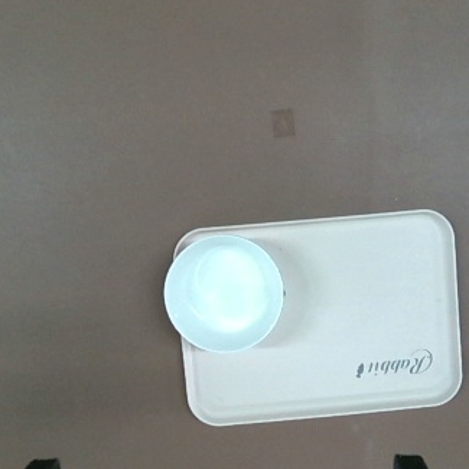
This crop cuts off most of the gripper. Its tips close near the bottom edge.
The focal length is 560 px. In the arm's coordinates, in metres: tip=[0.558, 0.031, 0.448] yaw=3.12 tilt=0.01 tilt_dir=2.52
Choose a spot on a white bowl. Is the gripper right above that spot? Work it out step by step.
White bowl: pixel (222, 290)
Going straight down, the gripper lands at: (254, 278)
Gap right in the image ≈ -0.034 m
Gap up in the image ≈ -0.014 m
Image right, in the arm's axes = (cos(yaw), sin(yaw)) = (cos(3.12), sin(3.12)) = (-1.000, 0.022)
Image up, in the arm's axes = (-sin(yaw), cos(yaw)) = (-0.022, -1.000)
Move = gap right · image right + gap up · image up = -0.034 · (-1.000, 0.022) + (-0.014) · (-0.022, -1.000) = (0.034, 0.013) m
New position = tip + move = (0.558, 0.031) + (0.034, 0.013) = (0.592, 0.044) m
Distance to move = √(0.034² + 0.013²) = 0.036 m
Lined up (within 0.02 m)? 0.036 ≥ 0.02, so no
